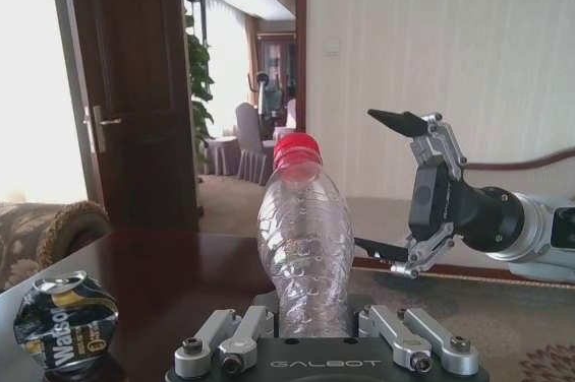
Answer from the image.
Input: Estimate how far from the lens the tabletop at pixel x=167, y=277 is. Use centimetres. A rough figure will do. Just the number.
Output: 67
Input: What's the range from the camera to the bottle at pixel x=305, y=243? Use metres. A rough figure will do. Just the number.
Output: 0.19
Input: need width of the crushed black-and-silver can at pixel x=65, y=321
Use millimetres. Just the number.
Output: 122
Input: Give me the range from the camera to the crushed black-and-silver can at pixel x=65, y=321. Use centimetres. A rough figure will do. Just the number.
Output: 44
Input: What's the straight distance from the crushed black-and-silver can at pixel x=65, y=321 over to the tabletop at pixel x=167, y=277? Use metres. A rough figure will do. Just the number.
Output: 0.23
